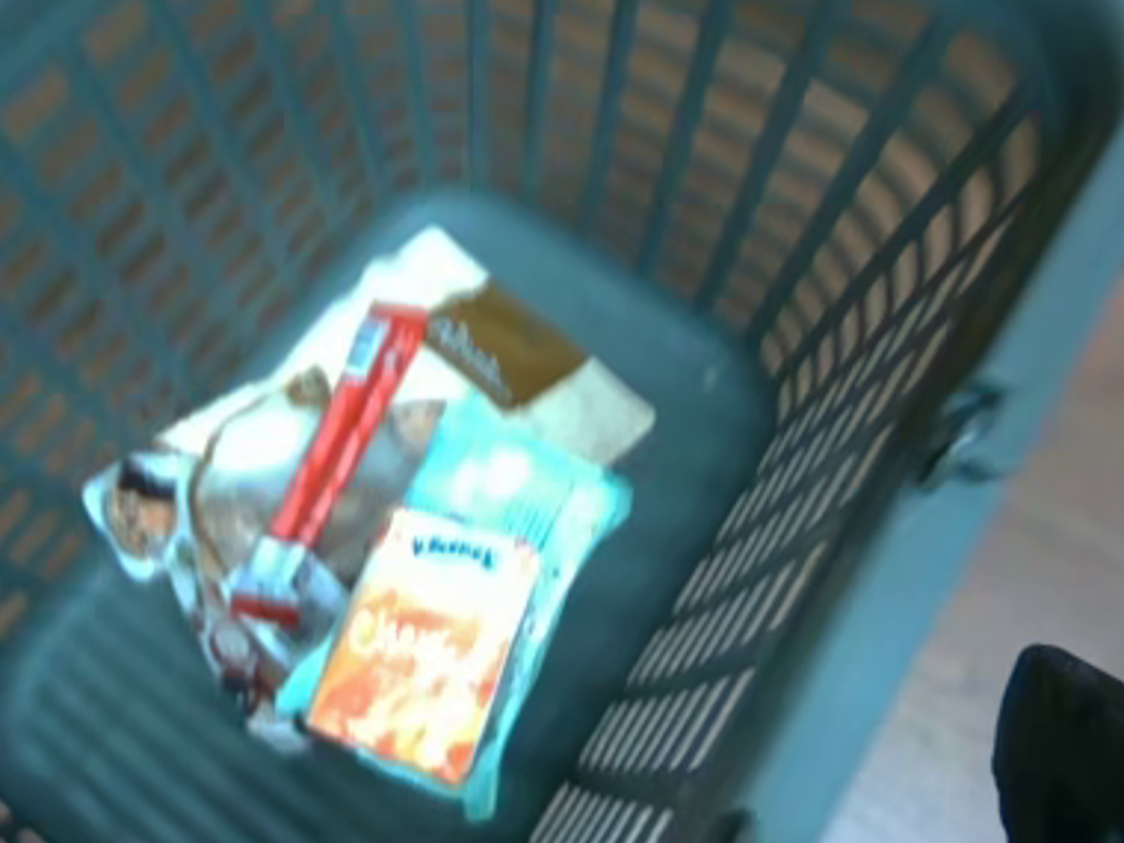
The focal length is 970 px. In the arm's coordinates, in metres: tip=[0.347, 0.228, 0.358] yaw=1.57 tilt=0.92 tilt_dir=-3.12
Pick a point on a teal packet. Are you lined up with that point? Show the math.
Teal packet: at (495, 480)
Spot straight below the gripper: (482, 792)
Offset right in the image ≈ 0.003 m
Offset up in the image ≈ 0.100 m
Image right, in the arm's axes = (cos(yaw), sin(yaw)) = (cos(1.57), sin(1.57)) = (0.001, 1.000)
Image up, in the arm's axes = (-sin(yaw), cos(yaw)) = (-1.000, 0.001)
Move = offset right × image right + offset up × image up = 0.003 × (0.001, 1.000) + 0.100 × (-1.000, 0.001) = (-0.100, 0.003) m
Target = tip + move = (0.347, 0.228) + (-0.100, 0.003) = (0.247, 0.231) m
Distance to move = √((-0.100)² + 0.003²) = 0.100 m
Lined up (within 0.02 m)? 0.100 ≥ 0.02, so no
